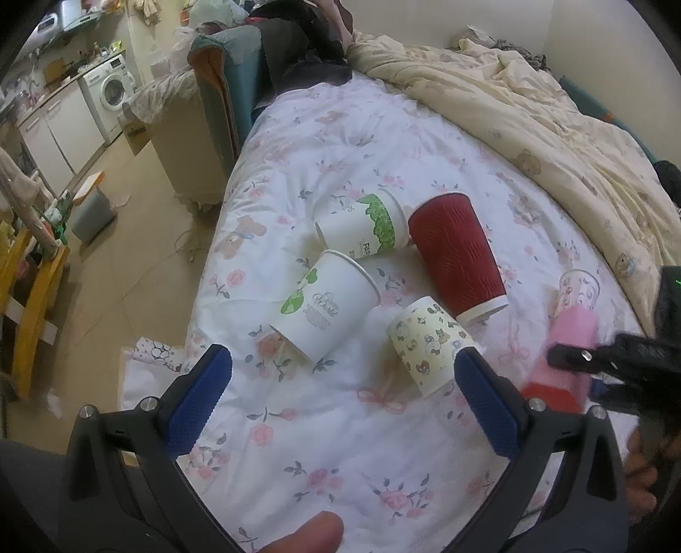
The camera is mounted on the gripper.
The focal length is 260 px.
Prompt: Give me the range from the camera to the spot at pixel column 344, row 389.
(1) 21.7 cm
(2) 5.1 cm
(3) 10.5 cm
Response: 1

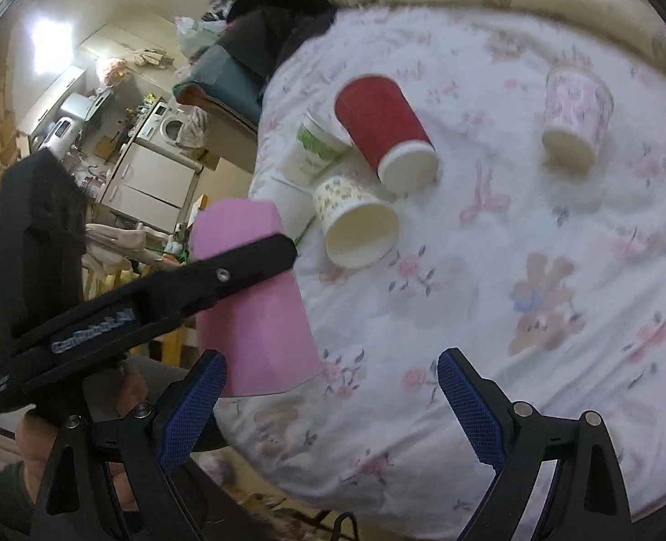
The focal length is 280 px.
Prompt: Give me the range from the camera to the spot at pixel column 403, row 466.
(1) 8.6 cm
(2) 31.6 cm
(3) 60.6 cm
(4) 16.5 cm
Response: 4

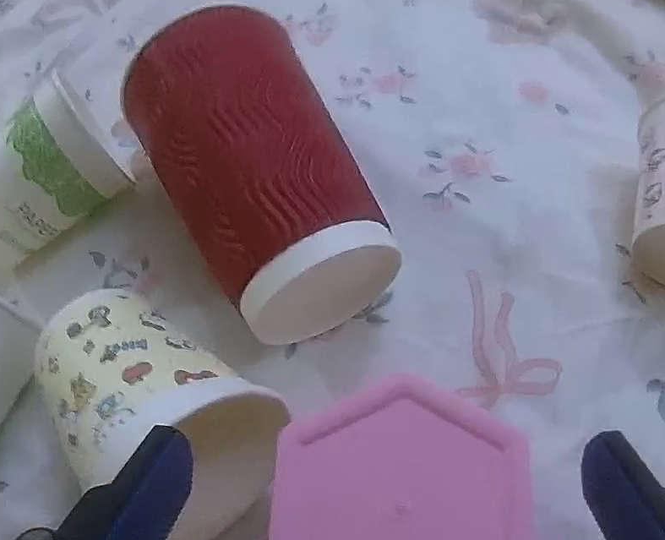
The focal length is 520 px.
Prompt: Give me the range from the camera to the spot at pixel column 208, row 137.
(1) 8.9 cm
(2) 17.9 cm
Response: 2

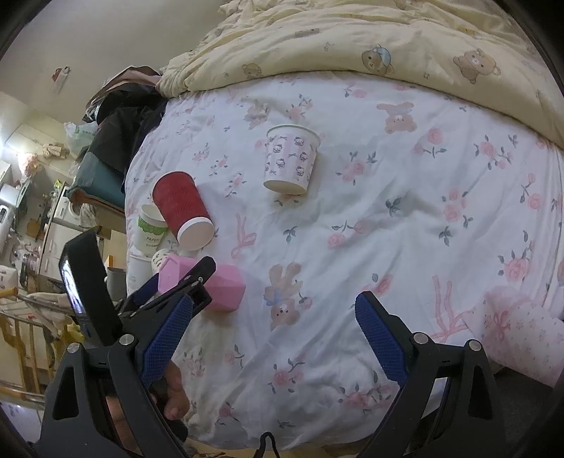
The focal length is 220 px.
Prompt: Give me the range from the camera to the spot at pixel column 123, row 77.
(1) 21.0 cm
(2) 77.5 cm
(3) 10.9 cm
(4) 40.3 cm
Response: 2

